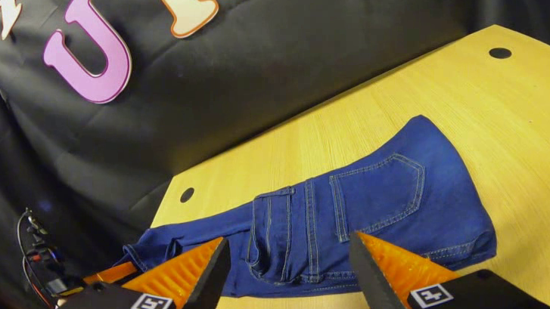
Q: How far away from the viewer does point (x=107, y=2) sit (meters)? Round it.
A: approx. 0.32 m
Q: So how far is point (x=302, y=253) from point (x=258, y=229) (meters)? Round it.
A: approx. 0.09 m
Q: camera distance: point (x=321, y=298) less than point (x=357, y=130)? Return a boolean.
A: true
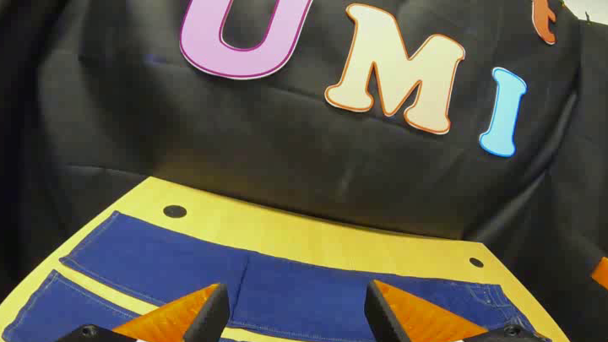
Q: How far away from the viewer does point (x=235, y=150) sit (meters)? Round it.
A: approx. 0.63 m
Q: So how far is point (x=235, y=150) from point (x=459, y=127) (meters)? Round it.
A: approx. 0.59 m
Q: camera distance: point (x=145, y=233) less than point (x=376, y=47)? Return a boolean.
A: true
